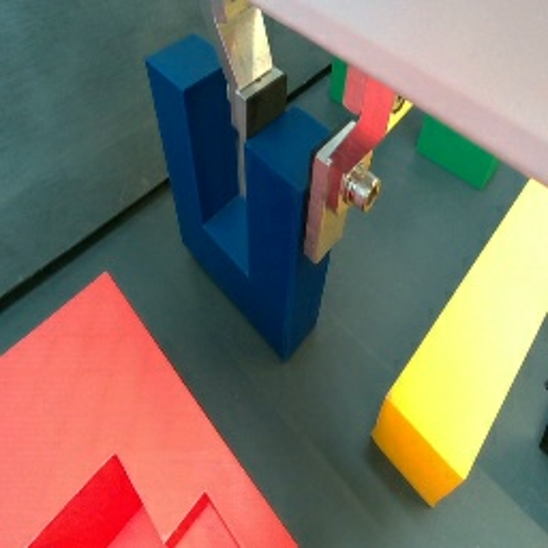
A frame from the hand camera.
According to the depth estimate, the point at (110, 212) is 25.1 cm from the camera.
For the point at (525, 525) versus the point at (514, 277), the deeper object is the point at (514, 277).
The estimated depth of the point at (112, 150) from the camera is 25.2 cm.
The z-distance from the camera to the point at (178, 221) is 23.9 cm.
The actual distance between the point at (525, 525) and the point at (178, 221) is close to 23.2 cm.
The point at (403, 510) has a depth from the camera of 15.8 cm.
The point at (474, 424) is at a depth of 14.0 cm.
